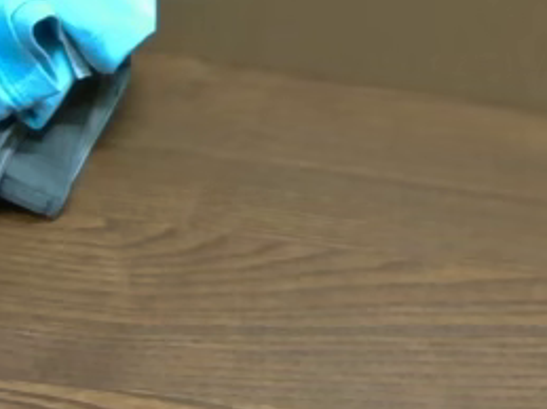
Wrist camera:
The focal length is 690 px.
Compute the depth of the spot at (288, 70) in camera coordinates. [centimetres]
60.8 centimetres
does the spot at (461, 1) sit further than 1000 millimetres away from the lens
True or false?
false
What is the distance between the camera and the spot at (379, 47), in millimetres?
593 millimetres
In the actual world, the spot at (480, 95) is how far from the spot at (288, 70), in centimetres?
17.7 centimetres
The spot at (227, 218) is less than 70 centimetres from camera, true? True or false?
true
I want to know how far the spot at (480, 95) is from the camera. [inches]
24.3 inches
